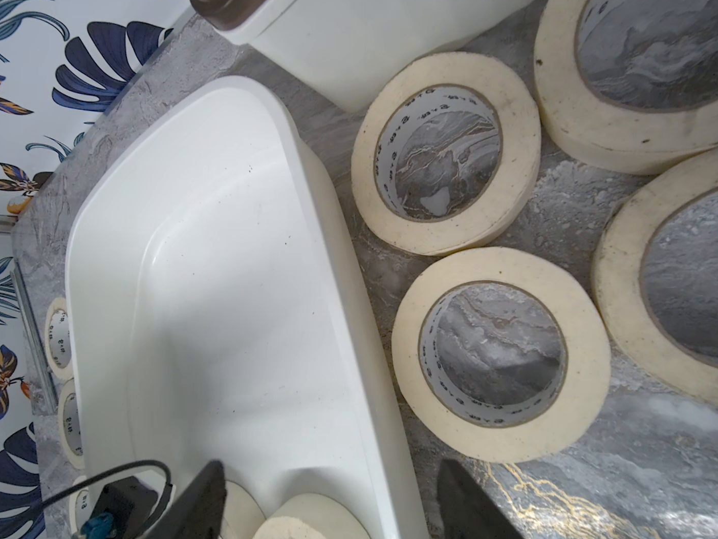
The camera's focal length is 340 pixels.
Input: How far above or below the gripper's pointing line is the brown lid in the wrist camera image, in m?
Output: 0.126 m up in the tool frame.
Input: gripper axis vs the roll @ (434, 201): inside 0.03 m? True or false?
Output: False.
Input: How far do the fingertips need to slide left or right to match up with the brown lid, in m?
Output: Roughly 0.054 m to the left.
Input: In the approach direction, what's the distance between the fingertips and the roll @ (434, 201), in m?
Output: 0.189 m or so.
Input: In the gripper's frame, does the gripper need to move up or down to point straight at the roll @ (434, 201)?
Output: It's up in the gripper's frame.
